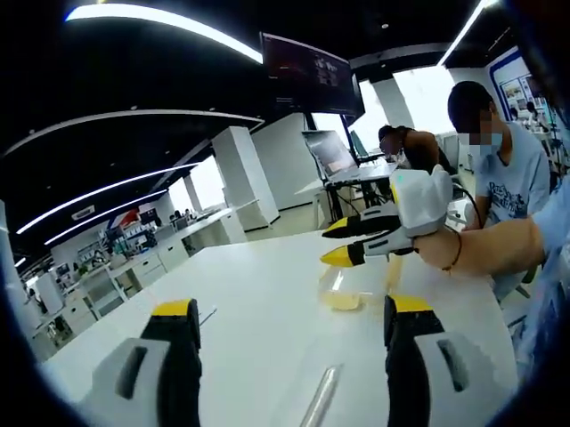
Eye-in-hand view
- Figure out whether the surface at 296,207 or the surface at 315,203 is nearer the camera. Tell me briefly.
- It looks like the surface at 315,203 is nearer.
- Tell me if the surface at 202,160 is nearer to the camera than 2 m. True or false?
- False
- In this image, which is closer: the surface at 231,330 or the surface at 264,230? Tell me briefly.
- The surface at 231,330 is closer to the camera.
